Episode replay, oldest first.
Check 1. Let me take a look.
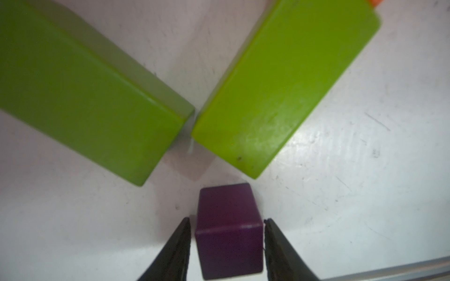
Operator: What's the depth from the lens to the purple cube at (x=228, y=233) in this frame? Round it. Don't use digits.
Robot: three inches
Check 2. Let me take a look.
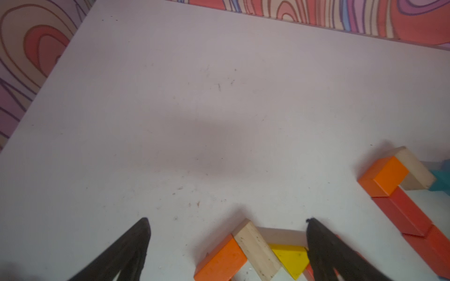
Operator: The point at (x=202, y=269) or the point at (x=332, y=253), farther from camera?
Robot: the point at (x=202, y=269)
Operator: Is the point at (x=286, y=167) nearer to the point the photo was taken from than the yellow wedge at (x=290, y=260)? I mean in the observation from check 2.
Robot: nope
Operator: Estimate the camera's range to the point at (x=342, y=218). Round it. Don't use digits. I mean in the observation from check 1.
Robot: four inches
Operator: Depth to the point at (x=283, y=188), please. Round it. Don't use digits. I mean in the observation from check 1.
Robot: four inches
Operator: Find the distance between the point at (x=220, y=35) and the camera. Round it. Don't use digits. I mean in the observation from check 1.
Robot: three inches
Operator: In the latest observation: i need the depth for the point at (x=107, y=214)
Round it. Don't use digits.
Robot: nine inches
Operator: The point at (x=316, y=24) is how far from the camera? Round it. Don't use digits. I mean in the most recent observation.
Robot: sixteen inches
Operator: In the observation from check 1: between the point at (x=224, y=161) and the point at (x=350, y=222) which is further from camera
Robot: the point at (x=350, y=222)
